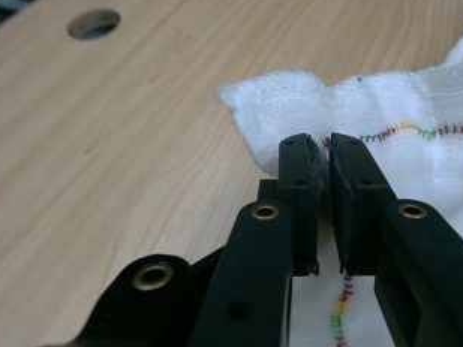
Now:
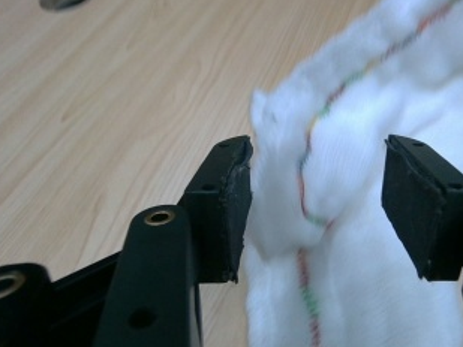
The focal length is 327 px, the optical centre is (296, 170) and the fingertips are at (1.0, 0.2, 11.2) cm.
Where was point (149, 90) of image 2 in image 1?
[170, 126]
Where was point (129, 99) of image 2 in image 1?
[151, 134]
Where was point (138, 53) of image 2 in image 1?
[161, 86]
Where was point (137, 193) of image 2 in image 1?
[155, 232]
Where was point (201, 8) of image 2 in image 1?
[222, 42]
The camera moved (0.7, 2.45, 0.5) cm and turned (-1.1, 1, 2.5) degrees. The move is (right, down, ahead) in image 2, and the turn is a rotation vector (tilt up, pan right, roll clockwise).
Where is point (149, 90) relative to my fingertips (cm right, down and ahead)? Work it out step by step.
Match in image 1: (170, 126)
Lens distortion: small
Corrected for the turn = (170, 126) rotated by (1.1, -1, -2.5) degrees = (161, 125)
Disparity in y = 125 - 90 = 35 px
Pixels from centre = 125 - 170 = -45 px
Depth = (focal length · move down - pixels from centre · move ahead) / disparity = (327 · 2.45 - (-45) · 0.5) / 35 = (801.15 - (-22.5)) / 35 = 823.65 / 35 = 23.5 cm
Right of the camera = (x - centre x) · depth / focal length = (149 - 296) · 23.5 / 327 = -10.6 cm
Down from the camera = (y - centre y) · depth / focal length = (90 - 170) · 23.5 / 327 = -5.7 cm
From the fingertips = (right, down, depth) - fingertips = (-10.6, -5.7, 23.5) - (1.0, 0.2, 11.2) = (-11.6, -5.9, 12.3) cm
Between the fingers? no
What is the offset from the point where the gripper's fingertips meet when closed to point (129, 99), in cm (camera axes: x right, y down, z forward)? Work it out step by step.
Match in image 1: (151, 134)
Lens distortion: small
Corrected for the turn = (151, 134) rotated by (1.1, -1, -2.5) degrees = (142, 134)
Disparity in y = 134 - 99 = 35 px
Pixels from centre = 134 - 170 = -36 px
Depth = (focal length · move down - pixels from centre · move ahead) / disparity = (327 · 2.45 - (-36) · 0.5) / 35 = (801.15 - (-18)) / 35 = 819.15 / 35 = 23.4 cm
Right of the camera ≈ -12.1 cm
Down from the camera ≈ -5.2 cm
From the fingertips = (right, down, depth) - fingertips = (-12.1, -5.2, 23.4) - (1.0, 0.2, 11.2) = (-13.1, -5.4, 12.2) cm
Between the fingers? no
